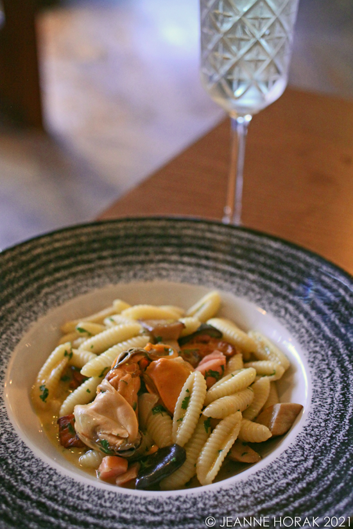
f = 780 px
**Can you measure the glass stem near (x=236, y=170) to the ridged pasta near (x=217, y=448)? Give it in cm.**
19.2 centimeters.

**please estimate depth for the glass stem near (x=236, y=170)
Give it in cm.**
45.8 centimeters.

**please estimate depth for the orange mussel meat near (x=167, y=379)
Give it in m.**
0.332 meters.

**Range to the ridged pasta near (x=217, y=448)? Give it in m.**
0.318 meters.

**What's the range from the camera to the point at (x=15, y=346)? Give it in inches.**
14.0 inches.

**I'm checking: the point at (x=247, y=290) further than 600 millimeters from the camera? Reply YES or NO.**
NO.

